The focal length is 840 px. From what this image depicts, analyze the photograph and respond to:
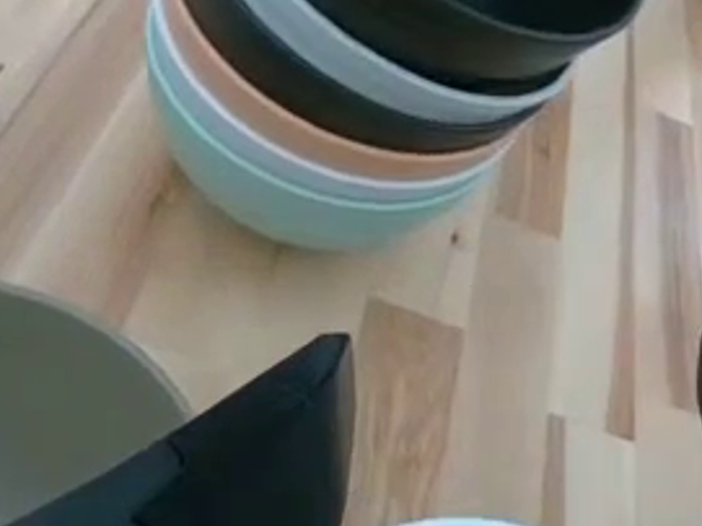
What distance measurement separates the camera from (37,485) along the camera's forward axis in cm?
26.6

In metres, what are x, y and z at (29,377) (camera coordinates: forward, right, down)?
(0.252, -0.090, 0.032)

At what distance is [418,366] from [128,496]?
0.971 ft

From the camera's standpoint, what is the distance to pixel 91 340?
24.5 centimetres

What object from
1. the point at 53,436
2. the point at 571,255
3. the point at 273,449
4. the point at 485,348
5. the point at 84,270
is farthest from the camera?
the point at 571,255

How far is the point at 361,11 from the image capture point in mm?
226

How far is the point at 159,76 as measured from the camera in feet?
0.939

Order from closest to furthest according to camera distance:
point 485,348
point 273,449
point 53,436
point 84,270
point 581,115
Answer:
1. point 273,449
2. point 53,436
3. point 84,270
4. point 485,348
5. point 581,115

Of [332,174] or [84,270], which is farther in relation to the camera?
[84,270]

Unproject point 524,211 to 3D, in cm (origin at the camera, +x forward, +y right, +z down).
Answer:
(43.0, 9.1, -2.7)

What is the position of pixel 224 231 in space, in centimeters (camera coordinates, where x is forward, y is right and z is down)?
(36.6, -5.3, -1.4)

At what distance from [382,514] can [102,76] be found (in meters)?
0.229

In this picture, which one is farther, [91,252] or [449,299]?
[449,299]

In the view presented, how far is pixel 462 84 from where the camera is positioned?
0.247m

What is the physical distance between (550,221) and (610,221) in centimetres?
4.0

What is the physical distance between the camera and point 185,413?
23.6 cm

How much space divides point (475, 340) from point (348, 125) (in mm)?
151

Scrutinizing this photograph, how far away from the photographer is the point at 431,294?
0.382m

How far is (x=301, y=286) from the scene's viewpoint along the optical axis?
0.363 meters

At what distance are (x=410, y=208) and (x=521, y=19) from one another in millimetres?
93

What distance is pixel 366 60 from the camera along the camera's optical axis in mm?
236

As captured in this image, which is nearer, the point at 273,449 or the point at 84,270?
the point at 273,449

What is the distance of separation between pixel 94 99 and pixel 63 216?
6.5 cm
